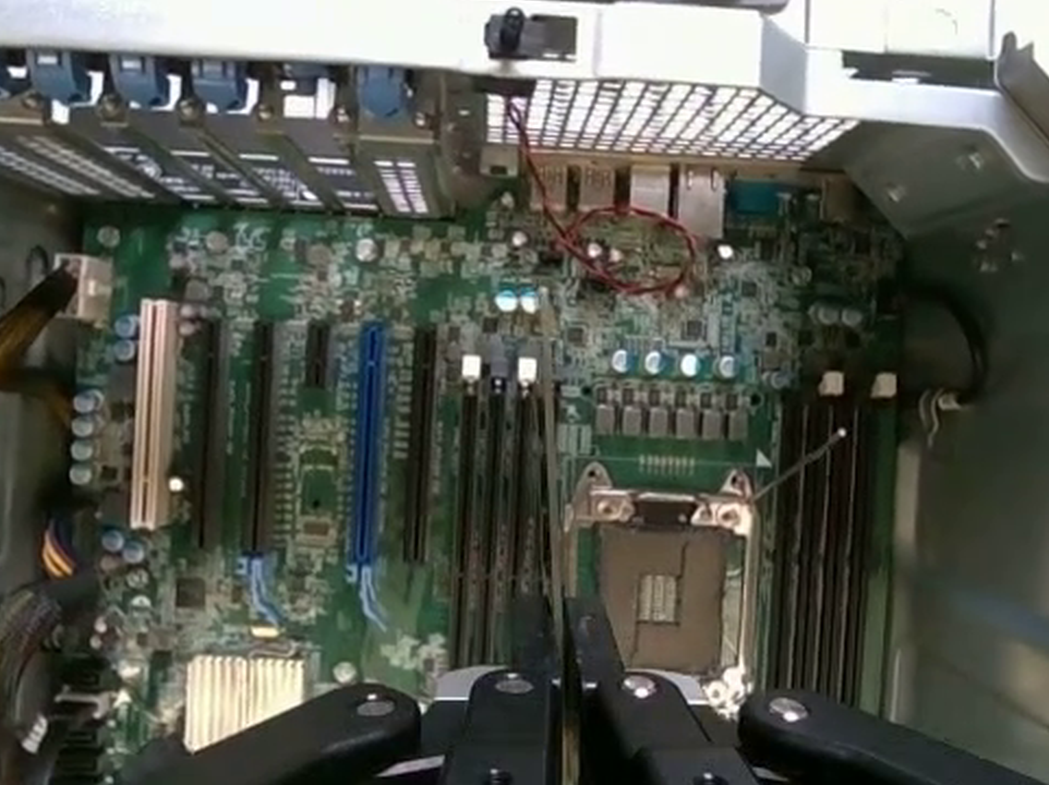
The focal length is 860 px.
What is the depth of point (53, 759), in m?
0.310
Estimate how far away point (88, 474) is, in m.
0.328
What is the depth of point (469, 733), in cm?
9.7
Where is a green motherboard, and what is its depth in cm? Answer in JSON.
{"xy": [347, 533], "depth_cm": 33.7}
